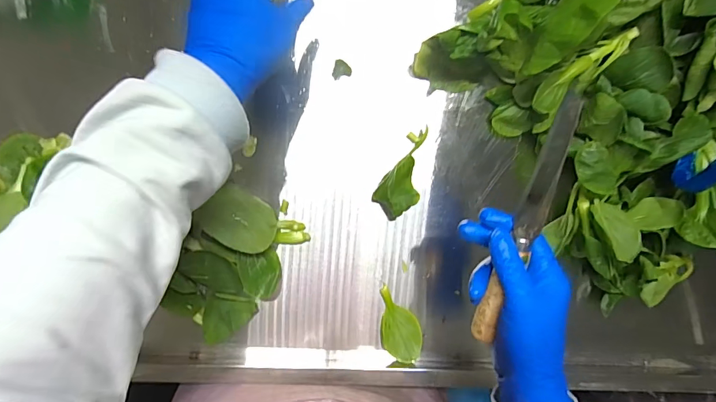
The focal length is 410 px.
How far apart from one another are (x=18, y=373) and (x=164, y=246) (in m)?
0.092

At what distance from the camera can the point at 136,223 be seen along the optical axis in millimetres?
236

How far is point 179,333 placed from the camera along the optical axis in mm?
429

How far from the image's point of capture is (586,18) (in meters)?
0.301

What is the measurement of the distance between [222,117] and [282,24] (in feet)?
0.300

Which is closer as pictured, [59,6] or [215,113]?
[215,113]

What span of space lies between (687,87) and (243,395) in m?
0.486

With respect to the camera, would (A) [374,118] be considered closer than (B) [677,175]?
No

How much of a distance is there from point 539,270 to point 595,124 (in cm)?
15.6

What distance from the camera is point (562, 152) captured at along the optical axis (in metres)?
0.289

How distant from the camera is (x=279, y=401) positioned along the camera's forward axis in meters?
0.370

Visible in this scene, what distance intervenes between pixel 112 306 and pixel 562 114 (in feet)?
1.020

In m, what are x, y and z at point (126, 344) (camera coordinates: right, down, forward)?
(-0.139, 0.086, 0.248)

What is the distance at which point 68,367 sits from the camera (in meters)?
0.216

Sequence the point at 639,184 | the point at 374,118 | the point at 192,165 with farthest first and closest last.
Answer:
1. the point at 374,118
2. the point at 639,184
3. the point at 192,165

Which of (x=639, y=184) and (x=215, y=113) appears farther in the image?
(x=639, y=184)

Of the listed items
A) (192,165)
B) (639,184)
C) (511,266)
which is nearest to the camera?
(192,165)

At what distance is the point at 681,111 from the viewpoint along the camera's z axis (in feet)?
1.193

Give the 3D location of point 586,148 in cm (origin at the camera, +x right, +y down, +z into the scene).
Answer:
(20.4, -4.7, 36.9)

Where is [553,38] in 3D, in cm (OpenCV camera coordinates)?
(15.2, -12.6, 32.0)

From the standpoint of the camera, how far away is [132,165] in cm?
22.9

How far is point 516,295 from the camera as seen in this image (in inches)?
11.58

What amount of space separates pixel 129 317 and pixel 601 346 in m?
0.487
